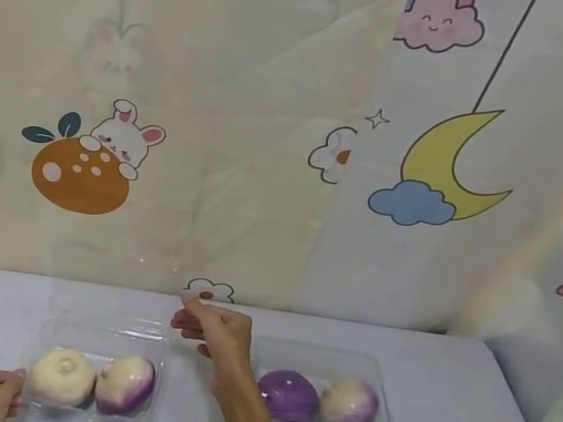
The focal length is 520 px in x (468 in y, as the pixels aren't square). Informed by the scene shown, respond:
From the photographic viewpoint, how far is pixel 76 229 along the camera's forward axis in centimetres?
70.4

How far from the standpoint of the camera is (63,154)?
0.621m

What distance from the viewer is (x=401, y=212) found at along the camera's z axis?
0.722 metres

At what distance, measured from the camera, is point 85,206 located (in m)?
0.675

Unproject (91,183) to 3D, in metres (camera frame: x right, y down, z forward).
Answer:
(-0.250, -0.040, 0.653)

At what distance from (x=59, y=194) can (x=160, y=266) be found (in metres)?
0.194

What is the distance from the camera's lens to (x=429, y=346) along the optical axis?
84.8 cm

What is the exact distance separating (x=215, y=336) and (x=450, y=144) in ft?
1.219

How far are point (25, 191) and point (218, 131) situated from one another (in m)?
0.285

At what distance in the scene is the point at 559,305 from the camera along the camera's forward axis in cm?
79.4

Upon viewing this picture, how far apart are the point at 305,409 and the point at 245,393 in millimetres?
114

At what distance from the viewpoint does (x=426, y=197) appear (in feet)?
2.309

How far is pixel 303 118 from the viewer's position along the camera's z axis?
2.017 feet

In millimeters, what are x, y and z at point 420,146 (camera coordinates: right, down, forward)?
(163, -87, 661)

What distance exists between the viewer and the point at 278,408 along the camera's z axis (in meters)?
0.619

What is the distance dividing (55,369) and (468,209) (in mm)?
565

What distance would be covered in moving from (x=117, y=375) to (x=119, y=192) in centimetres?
25.3

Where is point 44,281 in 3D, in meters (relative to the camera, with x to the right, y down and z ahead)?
(-0.355, 0.120, 0.733)
